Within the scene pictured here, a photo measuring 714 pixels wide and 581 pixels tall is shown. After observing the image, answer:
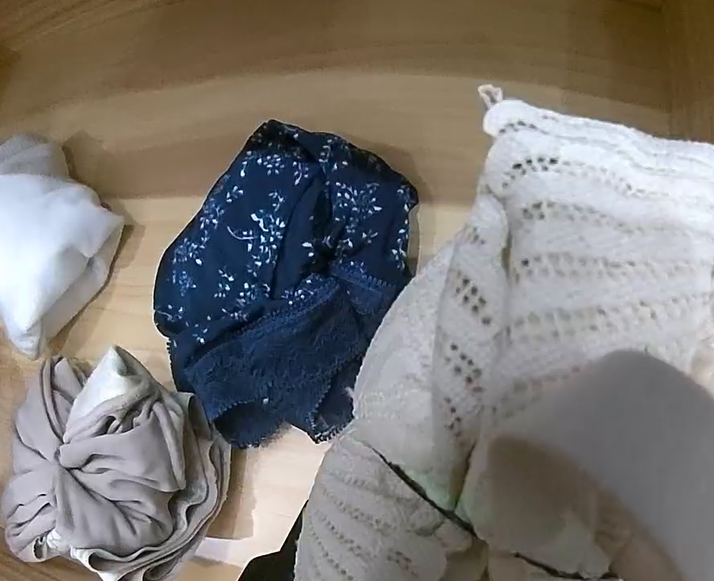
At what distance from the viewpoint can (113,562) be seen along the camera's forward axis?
4.83 inches

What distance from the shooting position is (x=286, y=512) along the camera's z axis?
155mm

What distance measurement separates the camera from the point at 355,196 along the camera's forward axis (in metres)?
0.132

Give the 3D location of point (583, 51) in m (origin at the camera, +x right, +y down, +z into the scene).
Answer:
(0.075, -0.091, 0.151)

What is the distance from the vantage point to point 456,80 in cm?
15.9

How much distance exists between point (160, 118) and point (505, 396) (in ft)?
0.592

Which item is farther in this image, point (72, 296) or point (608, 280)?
point (72, 296)

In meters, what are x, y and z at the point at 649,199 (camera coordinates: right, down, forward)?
(0.040, -0.015, 0.061)

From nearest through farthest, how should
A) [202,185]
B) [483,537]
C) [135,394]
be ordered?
[483,537]
[135,394]
[202,185]

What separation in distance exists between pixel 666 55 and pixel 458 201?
102 millimetres

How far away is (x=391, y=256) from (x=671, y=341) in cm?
8.6

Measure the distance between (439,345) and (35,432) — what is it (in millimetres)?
146

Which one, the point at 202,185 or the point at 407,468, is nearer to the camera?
the point at 407,468

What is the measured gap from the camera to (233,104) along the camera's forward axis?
0.576 feet

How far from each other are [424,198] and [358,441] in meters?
0.101

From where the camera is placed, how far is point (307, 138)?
138mm

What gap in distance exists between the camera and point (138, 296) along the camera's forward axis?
0.175m

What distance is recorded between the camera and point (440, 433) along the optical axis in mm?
63

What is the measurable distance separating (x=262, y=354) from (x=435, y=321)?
0.078 metres

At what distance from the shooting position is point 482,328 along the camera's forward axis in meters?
0.063

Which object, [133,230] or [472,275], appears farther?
[133,230]

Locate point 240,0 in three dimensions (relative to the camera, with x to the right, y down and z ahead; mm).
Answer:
(-55, -126, 182)

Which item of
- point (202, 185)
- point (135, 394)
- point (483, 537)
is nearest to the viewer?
point (483, 537)
